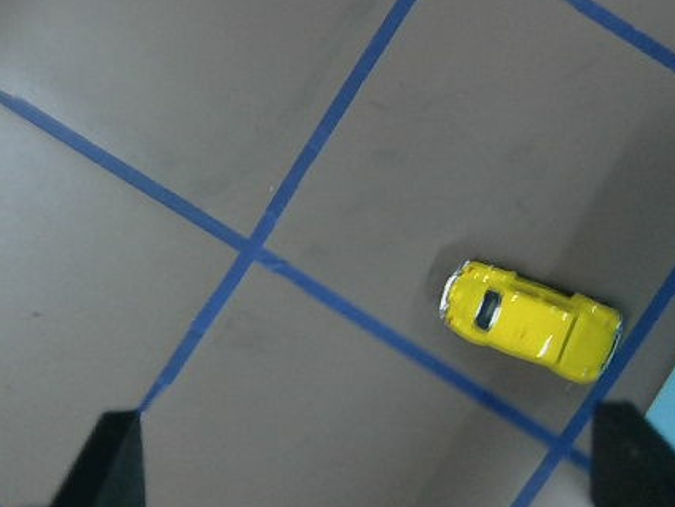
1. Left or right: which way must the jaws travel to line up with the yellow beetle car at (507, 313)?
Right
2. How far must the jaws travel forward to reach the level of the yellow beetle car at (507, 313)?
11 in
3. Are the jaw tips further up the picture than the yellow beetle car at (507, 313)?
No
